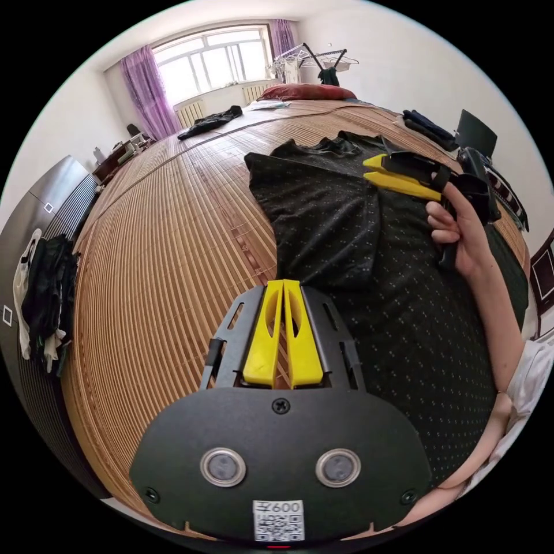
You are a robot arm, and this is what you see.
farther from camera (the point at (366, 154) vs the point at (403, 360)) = The point at (366, 154)
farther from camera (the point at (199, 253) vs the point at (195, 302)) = The point at (199, 253)
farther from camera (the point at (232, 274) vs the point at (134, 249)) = The point at (134, 249)
